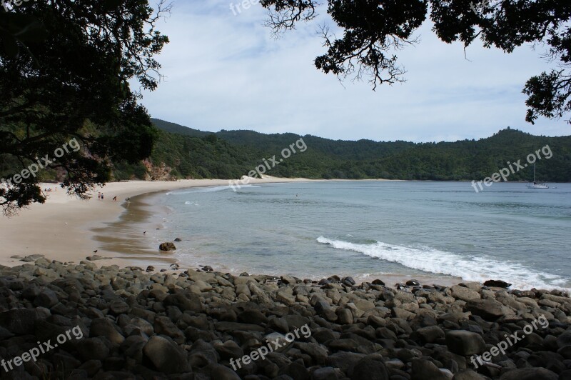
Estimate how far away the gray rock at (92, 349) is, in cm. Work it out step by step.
Edge pixels: (76, 349), (109, 349)
Physical span ≈ 29.6 cm
Span in the image = 109 - 76 = 33 px
Focal length ≈ 400 px
Distance = focal length * physical span / span in the image = 400 * 29.6 / 33 = 358.8 cm
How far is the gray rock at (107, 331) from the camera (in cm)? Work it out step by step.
Edge pixels: (90, 325), (124, 339)
Physical span ≈ 37.8 cm
Span in the image = sqrt((124 - 90)^2 + (339 - 325)^2) = 37 px
Distance = focal length * physical span / span in the image = 400 * 37.8 / 37 = 408.6 cm
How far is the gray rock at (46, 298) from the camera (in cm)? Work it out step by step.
Edge pixels: (33, 300), (58, 300)
Physical span ≈ 31.6 cm
Span in the image = 58 - 33 = 25 px
Distance = focal length * physical span / span in the image = 400 * 31.6 / 25 = 505.6 cm
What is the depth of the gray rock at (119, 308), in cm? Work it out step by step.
Edge pixels: (109, 307), (129, 307)
Physical span ≈ 26.9 cm
Span in the image = 129 - 109 = 20 px
Distance = focal length * physical span / span in the image = 400 * 26.9 / 20 = 538.0 cm
